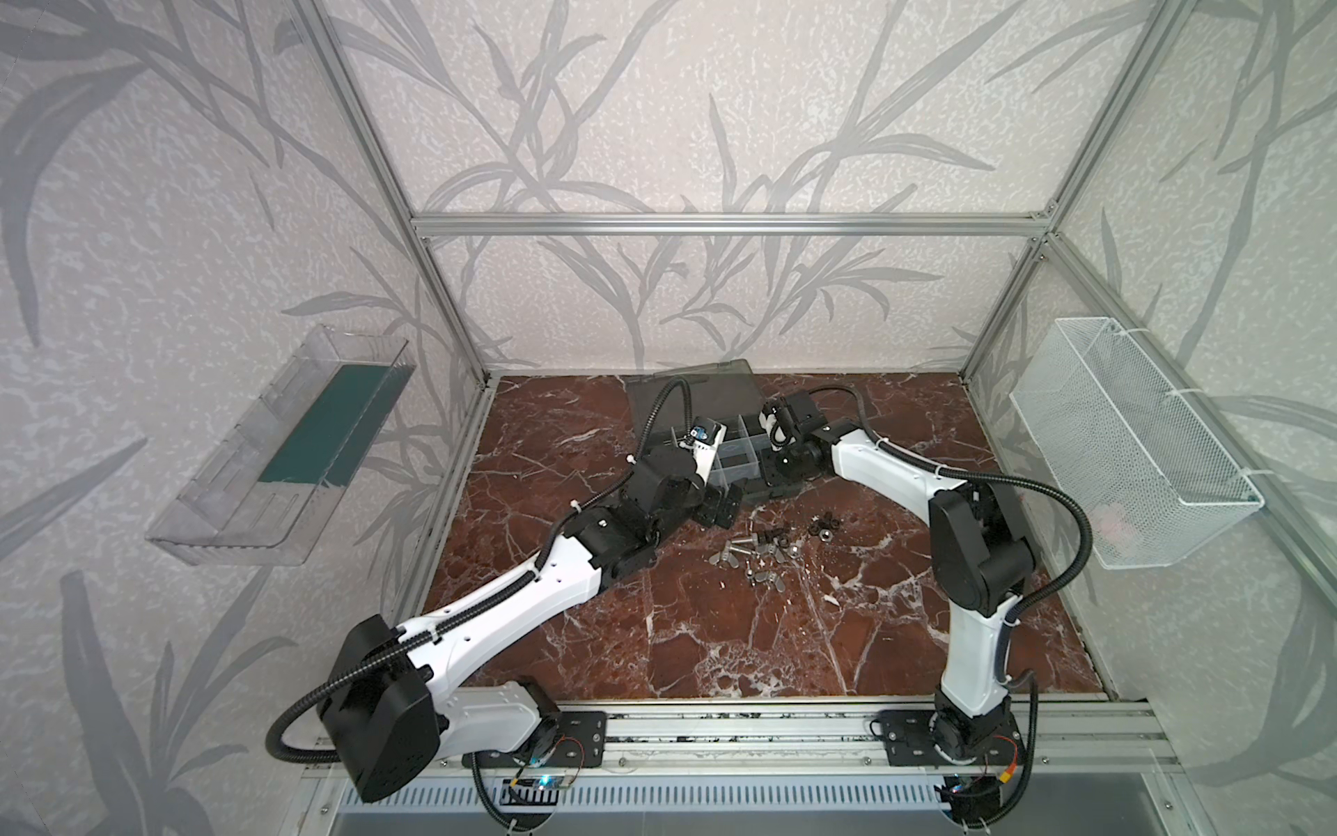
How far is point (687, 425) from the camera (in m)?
0.655
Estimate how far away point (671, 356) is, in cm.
124.8
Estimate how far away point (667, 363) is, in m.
1.264
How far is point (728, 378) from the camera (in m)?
1.262
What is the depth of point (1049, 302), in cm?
100.9
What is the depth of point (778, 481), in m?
0.875
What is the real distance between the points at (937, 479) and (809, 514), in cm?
45.6
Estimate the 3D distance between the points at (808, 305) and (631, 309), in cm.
39.8
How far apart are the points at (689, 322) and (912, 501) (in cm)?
72.3
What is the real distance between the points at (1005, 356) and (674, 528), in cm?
92.5
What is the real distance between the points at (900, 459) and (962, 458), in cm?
57.1
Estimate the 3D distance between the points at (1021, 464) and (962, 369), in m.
0.281
